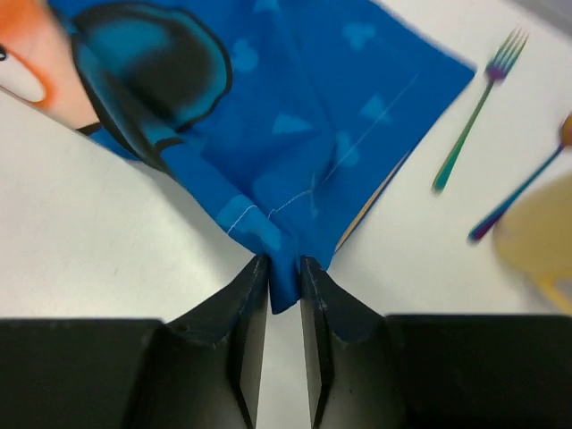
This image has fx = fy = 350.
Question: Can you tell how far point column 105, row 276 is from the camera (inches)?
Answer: 11 in, roughly.

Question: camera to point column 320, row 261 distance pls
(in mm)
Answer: Estimated at 288 mm.

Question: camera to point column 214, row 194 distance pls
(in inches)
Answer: It's about 7 in away.

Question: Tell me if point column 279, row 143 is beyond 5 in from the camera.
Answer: yes

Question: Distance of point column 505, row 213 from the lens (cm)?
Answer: Its depth is about 30 cm.

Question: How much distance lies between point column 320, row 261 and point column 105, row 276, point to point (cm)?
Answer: Looks like 17 cm.

